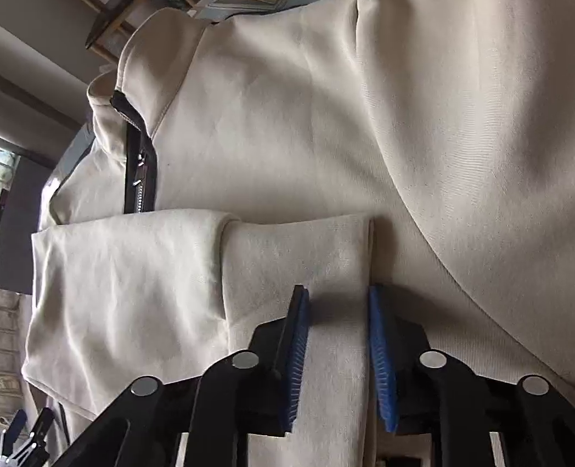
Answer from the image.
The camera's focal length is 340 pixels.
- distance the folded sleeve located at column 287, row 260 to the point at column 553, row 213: 10.0cm
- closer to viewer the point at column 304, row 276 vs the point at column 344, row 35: the point at column 304, row 276
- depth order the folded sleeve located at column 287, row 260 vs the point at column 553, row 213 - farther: the folded sleeve located at column 287, row 260
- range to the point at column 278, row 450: 11.3cm
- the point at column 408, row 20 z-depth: 14.1cm
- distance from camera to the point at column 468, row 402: 5.9cm
